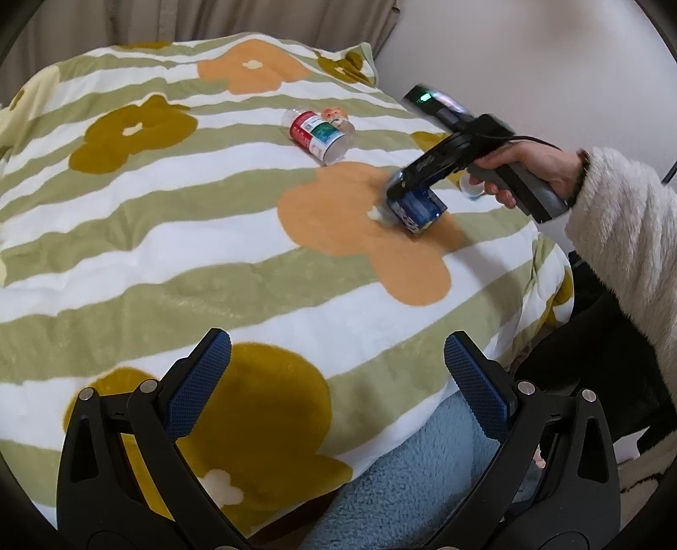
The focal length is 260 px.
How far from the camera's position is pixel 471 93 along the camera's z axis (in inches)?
28.55

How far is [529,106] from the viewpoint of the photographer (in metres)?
0.57

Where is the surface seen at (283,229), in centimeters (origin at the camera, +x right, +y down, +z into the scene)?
(-6.3, -3.9, 29.5)

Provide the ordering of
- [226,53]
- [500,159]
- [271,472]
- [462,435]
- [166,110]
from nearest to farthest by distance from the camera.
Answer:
[271,472] → [500,159] → [462,435] → [166,110] → [226,53]

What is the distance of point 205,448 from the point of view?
14.2 cm

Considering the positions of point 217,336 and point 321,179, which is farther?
point 321,179

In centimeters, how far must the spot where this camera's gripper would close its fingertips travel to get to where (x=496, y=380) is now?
8.1

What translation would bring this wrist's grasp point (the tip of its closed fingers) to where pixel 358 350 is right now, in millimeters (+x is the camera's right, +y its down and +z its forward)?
(19, 48, 106)

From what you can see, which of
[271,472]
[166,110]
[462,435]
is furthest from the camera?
[166,110]

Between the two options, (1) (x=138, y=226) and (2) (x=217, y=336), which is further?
(1) (x=138, y=226)

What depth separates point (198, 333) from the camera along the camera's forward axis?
0.636ft

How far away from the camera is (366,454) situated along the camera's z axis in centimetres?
19.3

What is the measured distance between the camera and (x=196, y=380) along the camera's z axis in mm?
77

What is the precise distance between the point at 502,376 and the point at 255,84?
0.69 metres

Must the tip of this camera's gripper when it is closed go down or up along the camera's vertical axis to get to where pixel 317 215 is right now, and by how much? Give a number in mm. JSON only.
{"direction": "up", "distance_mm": 96}

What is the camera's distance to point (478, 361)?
0.08 m

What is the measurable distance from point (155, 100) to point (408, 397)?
0.65 meters

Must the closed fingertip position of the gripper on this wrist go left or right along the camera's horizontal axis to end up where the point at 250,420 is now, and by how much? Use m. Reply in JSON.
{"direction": "left", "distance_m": 0.068}

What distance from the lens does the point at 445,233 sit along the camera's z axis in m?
0.40

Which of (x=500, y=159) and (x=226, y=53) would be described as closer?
(x=500, y=159)

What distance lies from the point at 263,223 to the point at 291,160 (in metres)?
0.15

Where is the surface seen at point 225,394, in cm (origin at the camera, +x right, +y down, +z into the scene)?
(-8.9, 10.4, 17.4)

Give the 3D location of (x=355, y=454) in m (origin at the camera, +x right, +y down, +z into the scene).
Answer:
(0.016, 0.171, 0.188)

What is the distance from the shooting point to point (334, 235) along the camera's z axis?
314 millimetres

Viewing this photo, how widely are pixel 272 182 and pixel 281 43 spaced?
0.65 metres

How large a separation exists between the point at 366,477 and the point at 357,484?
1.3cm

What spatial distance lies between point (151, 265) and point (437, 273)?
342mm
